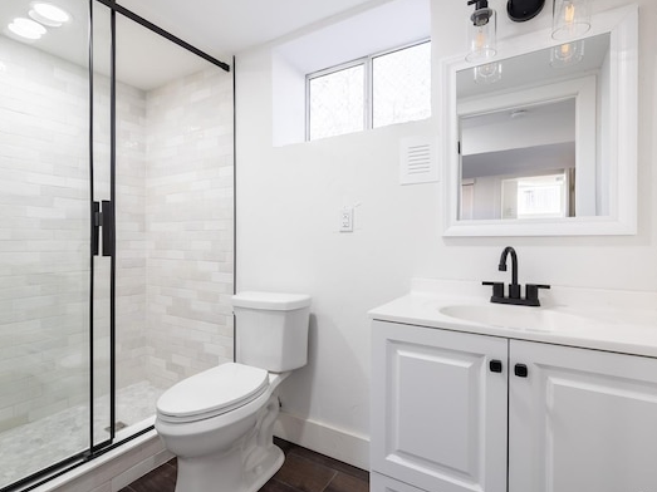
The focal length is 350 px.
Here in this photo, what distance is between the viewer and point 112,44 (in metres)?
1.59

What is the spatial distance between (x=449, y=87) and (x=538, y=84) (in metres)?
0.33

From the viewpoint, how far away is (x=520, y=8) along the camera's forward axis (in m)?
1.35

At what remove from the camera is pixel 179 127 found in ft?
7.88

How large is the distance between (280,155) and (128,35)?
1062 mm

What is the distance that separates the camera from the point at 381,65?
2.02 meters

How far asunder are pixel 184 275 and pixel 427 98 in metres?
1.89

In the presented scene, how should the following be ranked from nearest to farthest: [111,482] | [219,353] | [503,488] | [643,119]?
[503,488] < [643,119] < [111,482] < [219,353]

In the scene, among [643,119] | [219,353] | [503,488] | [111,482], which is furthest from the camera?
[219,353]

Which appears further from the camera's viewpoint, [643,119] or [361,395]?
[361,395]

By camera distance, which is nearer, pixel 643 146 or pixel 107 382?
pixel 643 146

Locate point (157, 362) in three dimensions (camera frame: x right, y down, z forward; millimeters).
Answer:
(-1248, 845, 2462)

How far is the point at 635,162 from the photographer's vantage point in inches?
47.7

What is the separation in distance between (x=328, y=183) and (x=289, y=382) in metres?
1.12

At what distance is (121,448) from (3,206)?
120cm

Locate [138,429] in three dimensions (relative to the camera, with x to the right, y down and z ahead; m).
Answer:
(-0.93, 0.90, 1.66)

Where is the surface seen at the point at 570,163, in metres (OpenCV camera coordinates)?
(0.90, -0.31, 1.33)

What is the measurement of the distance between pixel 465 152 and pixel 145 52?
1943 millimetres

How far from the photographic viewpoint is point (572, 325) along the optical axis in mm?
1181

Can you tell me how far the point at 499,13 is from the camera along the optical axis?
141 centimetres

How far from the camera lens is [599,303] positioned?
126cm

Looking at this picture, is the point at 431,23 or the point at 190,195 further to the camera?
the point at 190,195

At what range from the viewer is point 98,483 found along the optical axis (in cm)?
142
